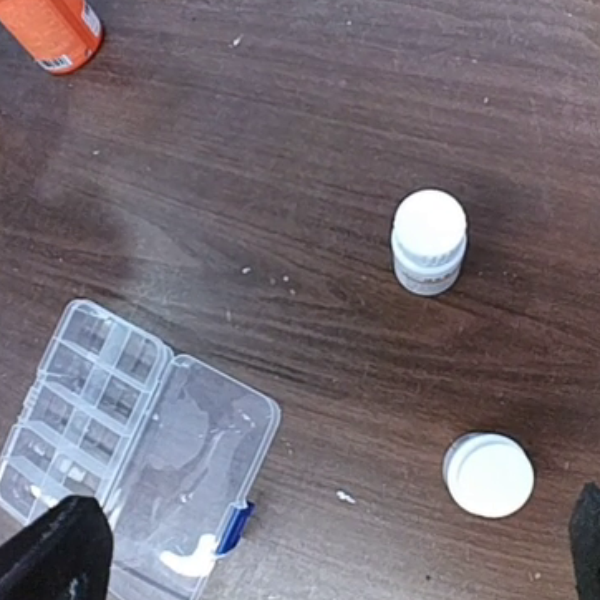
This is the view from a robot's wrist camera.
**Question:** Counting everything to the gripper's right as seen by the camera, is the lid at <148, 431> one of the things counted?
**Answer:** No.

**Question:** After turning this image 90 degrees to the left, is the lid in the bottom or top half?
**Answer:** Bottom.

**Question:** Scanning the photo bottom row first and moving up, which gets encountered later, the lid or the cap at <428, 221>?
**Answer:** The cap.

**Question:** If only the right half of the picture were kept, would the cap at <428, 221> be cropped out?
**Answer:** No.

